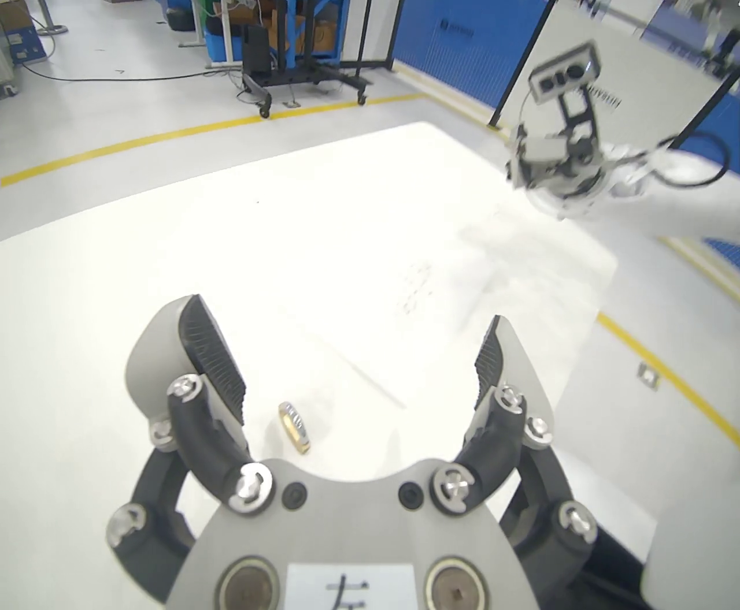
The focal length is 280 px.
Of the spot at 451,270 and the spot at 447,14, the shallower in depth is the spot at 451,270.
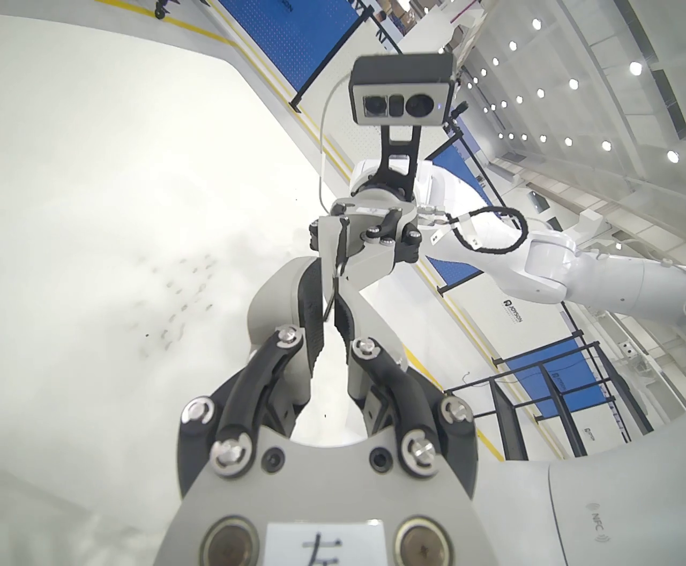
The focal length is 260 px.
Of the spot at 339,165 and the spot at 276,209, the shallower in depth is the spot at 276,209.
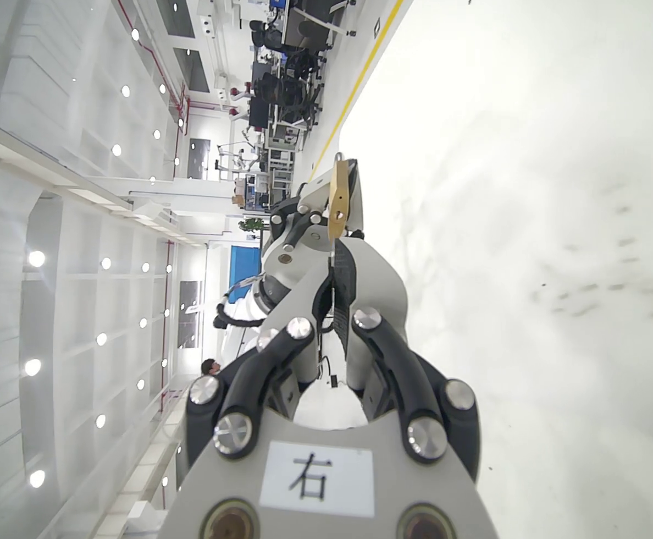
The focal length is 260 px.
Of the spot at 457,448 and the spot at 172,260, the shallower in depth is the spot at 457,448.
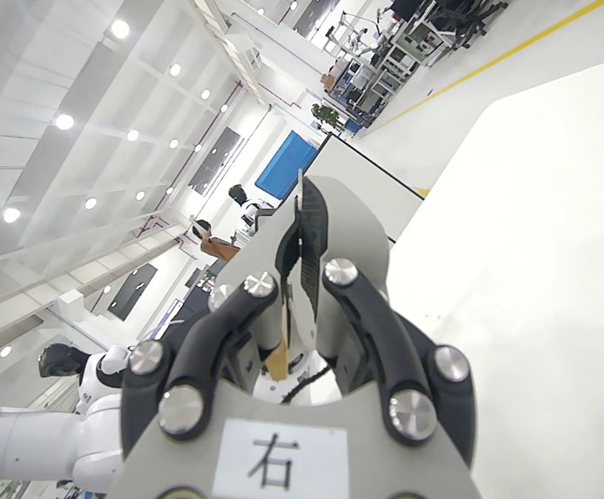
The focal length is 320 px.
Of the spot at 365,82 and the spot at 27,21, the shallower in depth is the spot at 27,21.
